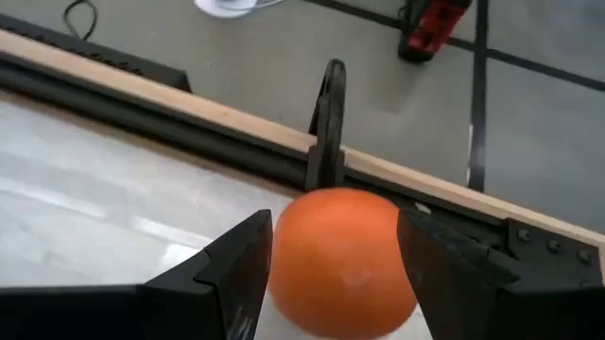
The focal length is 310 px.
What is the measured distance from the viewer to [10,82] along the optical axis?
0.203 meters

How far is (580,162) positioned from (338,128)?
1644mm

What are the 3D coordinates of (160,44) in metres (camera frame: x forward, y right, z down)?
(1.309, -0.630, -0.544)

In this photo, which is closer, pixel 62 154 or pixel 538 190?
pixel 62 154

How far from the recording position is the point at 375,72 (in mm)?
1391

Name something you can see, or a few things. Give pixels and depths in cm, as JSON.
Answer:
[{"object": "round orange fruit", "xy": [341, 255], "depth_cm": 13.2}]

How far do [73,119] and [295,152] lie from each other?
15.1cm

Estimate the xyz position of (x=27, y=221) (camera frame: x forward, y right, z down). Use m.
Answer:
(0.174, -0.160, 0.029)

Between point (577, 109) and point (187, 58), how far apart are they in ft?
6.000

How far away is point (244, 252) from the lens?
75mm

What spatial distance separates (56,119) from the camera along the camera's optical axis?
20.2cm

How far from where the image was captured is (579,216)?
3.988 feet

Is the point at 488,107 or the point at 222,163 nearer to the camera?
the point at 222,163

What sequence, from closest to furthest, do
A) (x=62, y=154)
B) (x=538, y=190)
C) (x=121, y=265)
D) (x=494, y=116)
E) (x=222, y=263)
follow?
(x=222, y=263) → (x=121, y=265) → (x=62, y=154) → (x=538, y=190) → (x=494, y=116)

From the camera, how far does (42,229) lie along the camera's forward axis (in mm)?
174

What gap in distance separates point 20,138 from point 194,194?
0.117m

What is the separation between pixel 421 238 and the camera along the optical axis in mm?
86

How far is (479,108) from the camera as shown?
4.539ft
